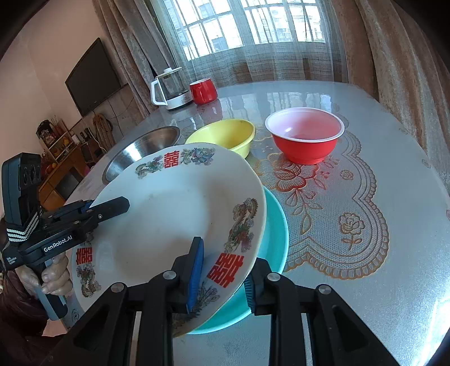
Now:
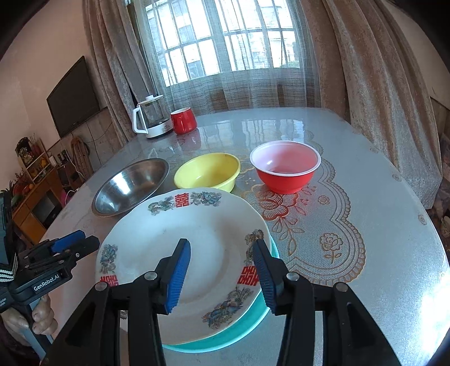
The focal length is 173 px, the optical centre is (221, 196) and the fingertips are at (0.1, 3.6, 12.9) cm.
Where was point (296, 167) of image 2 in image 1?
[316, 135]
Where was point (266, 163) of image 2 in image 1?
[285, 131]
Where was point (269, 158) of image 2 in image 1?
[287, 125]
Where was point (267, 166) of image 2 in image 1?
[285, 133]
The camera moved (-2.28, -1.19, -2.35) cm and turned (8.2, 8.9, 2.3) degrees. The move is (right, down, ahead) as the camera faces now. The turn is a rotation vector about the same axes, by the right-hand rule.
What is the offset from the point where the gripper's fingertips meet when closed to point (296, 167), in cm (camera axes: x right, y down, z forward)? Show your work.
Match in image 1: (316, 135)
Lens distortion: too large to triangulate
Depth by eye ~ 29.2 cm
Right of the camera ~ 13.6 cm
Down from the camera ~ -5.2 cm
From the fingertips = (right, down, depth) - fingertips = (13.6, -5.2, 29.2) - (0.1, 3.6, 12.9) = (13.5, -8.8, 16.3) cm
Would the fingertips close on that exact spot? no
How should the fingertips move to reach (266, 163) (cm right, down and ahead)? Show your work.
Match in image 1: (285, 131)
Lens distortion: too large to triangulate
Depth by eye ~ 30.2 cm
Right of the camera ~ 8.2 cm
Down from the camera ~ -5.9 cm
From the fingertips = (right, down, depth) - fingertips = (8.2, -5.9, 30.2) - (0.1, 3.6, 12.9) = (8.1, -9.5, 17.3) cm
Would the fingertips close on that exact spot? no
